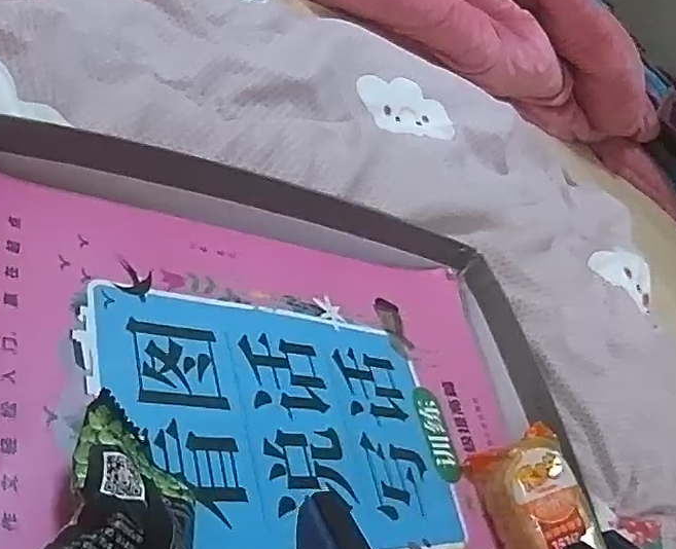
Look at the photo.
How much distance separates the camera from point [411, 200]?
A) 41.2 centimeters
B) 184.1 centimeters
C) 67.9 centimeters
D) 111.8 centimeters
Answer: A) 41.2 centimeters
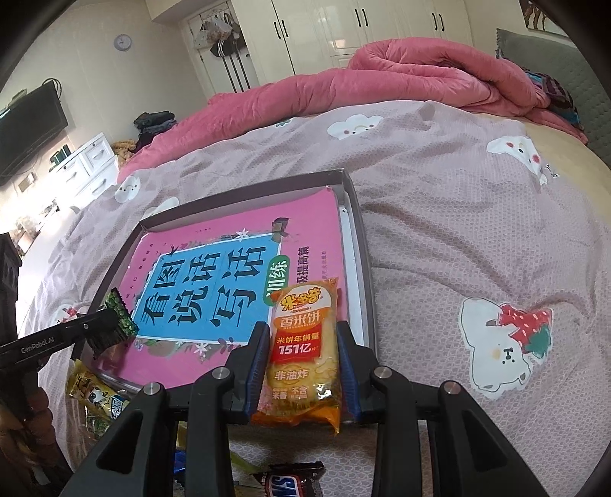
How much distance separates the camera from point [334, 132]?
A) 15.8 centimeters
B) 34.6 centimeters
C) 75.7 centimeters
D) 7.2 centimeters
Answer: B) 34.6 centimeters
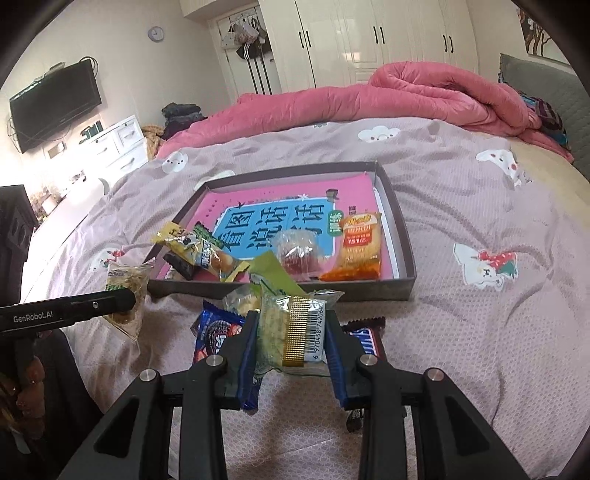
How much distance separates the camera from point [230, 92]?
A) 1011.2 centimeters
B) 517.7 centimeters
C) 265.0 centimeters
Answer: C) 265.0 centimeters
